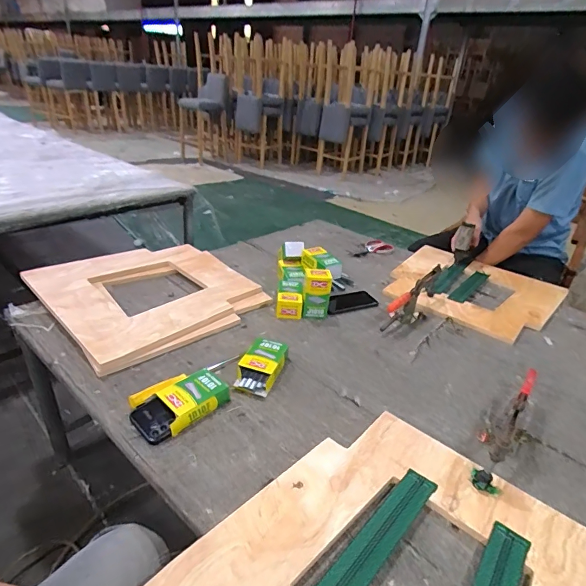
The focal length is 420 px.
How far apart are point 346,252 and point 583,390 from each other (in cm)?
81.0

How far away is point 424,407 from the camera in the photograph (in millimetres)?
826

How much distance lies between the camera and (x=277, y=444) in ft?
2.33

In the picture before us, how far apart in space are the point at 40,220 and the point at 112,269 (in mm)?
393

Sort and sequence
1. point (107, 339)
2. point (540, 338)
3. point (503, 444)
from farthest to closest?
point (540, 338) → point (107, 339) → point (503, 444)

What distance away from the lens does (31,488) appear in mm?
1167

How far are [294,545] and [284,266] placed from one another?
816mm

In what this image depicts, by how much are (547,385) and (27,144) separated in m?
2.75

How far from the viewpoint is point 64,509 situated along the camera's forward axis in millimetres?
1108

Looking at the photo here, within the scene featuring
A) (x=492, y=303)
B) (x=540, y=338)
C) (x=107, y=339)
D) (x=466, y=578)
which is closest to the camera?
(x=466, y=578)

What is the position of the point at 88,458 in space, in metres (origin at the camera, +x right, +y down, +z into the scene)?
(-0.645, 0.521, 1.307)

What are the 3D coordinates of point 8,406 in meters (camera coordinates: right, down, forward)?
(-0.962, 0.384, 1.405)

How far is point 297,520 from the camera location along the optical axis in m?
0.58

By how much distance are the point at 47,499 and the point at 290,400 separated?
829mm

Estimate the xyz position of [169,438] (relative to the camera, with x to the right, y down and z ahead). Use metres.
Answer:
(-0.207, 0.246, 0.699)

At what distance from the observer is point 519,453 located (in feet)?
2.41

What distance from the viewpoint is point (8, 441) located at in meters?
1.30

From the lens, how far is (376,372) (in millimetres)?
911

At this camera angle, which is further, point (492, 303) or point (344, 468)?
point (492, 303)

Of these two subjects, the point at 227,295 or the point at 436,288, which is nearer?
the point at 227,295

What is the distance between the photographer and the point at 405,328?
3.537ft

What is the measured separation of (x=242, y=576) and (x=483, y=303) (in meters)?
1.01
